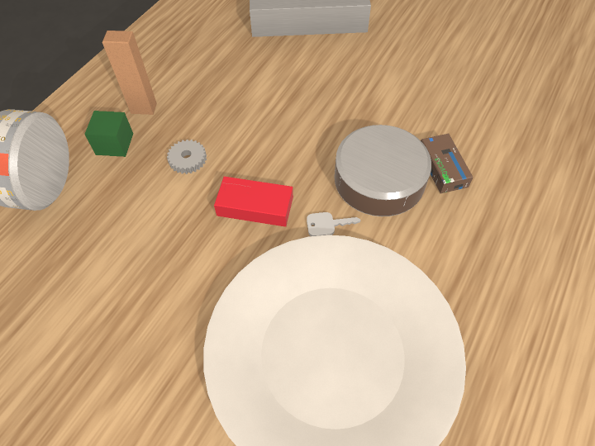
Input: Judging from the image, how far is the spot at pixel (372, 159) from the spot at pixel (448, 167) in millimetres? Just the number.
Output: 75
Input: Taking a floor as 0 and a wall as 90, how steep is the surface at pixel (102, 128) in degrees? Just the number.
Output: 0
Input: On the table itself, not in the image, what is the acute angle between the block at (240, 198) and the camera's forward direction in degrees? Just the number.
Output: 78
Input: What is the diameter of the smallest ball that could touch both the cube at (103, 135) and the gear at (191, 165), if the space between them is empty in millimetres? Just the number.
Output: 43
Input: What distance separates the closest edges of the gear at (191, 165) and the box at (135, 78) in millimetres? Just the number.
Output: 54
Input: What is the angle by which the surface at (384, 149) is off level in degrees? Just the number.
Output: 0
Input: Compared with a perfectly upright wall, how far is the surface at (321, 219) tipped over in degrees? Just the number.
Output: 90
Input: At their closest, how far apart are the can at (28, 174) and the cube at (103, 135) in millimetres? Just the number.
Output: 16
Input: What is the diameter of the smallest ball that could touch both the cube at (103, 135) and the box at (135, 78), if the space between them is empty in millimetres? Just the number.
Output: 26
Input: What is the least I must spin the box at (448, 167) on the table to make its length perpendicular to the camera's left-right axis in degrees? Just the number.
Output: 14
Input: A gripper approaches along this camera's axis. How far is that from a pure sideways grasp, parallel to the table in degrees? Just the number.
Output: 58
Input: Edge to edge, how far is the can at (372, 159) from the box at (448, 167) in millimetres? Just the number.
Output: 7
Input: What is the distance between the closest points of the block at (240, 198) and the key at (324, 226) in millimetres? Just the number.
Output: 17
